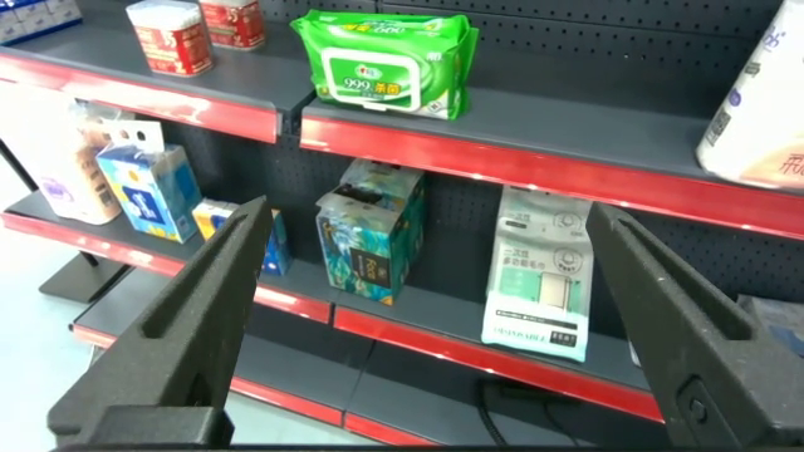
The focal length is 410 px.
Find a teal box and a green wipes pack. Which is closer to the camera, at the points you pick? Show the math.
Teal box: at (148, 176), depth ≈ 75.1 cm
Green wipes pack: at (390, 58), depth ≈ 43.8 cm
Depths: 43.8 < 75.1
Closer to the camera: green wipes pack
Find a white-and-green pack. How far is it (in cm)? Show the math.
Position in the image: (543, 259)
Edge pixels: (492, 266), (591, 280)
Apparent span = √((591 − 492)² + (280 − 266)²) = 100 px
Physical span ≈ 17.2 cm
Depth = focal length × physical span ÷ apparent span = 410 × 17.2 ÷ 100 = 70.5 cm
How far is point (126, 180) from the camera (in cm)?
78.1
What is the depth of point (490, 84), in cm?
56.9
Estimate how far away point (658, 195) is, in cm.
42.5
